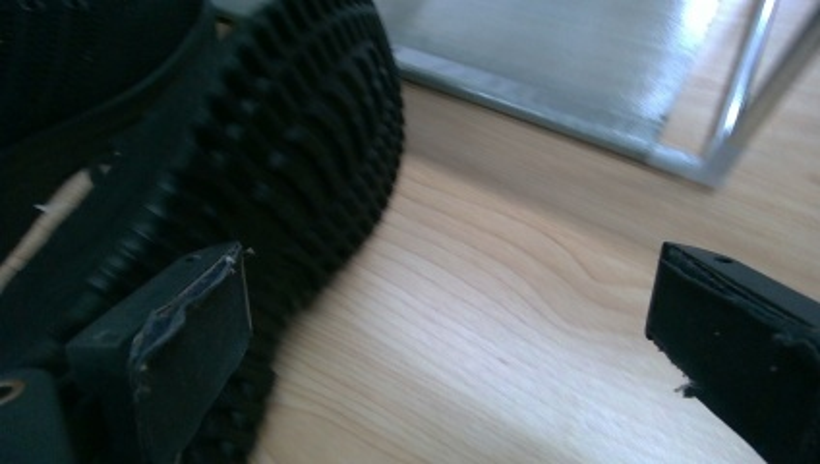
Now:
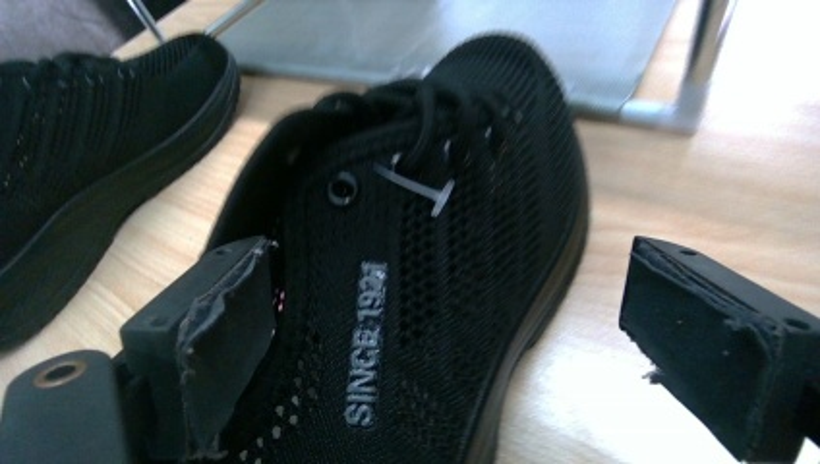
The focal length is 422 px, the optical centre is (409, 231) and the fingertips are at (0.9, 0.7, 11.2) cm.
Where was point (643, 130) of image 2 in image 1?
[665, 177]
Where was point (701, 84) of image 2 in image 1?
[739, 146]
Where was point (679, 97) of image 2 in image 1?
[705, 150]
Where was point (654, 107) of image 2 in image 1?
[679, 155]
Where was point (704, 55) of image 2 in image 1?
[754, 120]
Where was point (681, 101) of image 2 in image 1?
[708, 155]
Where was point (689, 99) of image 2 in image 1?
[721, 157]
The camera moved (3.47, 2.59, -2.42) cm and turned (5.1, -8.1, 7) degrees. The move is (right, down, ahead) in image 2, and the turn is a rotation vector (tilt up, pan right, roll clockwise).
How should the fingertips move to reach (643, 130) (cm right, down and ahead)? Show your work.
In image 1: (665, 177)
Lens distortion: small
Without the rotation = (665, 177) rotated by (-5.1, 8.1, -7) degrees = (744, 174)
Disparity in x = 744 - 643 = 101 px
Pixels from centre = 744 - 409 = 335 px
Depth = (focal length · move right - pixels from centre · move ahead) / disparity = (422 · 3.47 - 335 · (-2.42)) / 101 = (1464.34 - (-810.7)) / 101 = 2275.04 / 101 = 22.5 cm
Right of the camera = (x - centre x) · depth / focal length = (643 - 409) · 22.5 / 422 = 12.5 cm
Down from the camera = (y - centre y) · depth / focal length = (130 - 231) · 22.5 / 422 = -5.4 cm
Offset = (right, down, depth) - fingertips = (12.5, -5.4, 22.5) - (0.9, 0.7, 11.2) = (11.6, -6.1, 11.3) cm
Would closing now pinch that exact spot? no
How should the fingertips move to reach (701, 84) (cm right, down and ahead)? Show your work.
In image 1: (739, 146)
Lens distortion: small
Without the rotation = (739, 146) rotated by (-5.1, 8.1, -7) degrees = (827, 128)
Disparity in x = 827 - 701 = 126 px
Pixels from centre = 827 - 409 = 418 px
Depth = (focal length · move right - pixels from centre · move ahead) / disparity = (422 · 3.47 - 418 · (-2.42)) / 126 = (1464.34 - (-1011.56)) / 126 = 2475.9 / 126 = 19.7 cm
Right of the camera ≈ 13.8 cm
Down from the camera ≈ -6.9 cm
Offset = (right, down, depth) - fingertips = (13.8, -6.9, 19.7) - (0.9, 0.7, 11.2) = (12.9, -7.6, 8.5) cm
Would closing now pinch that exact spot? no
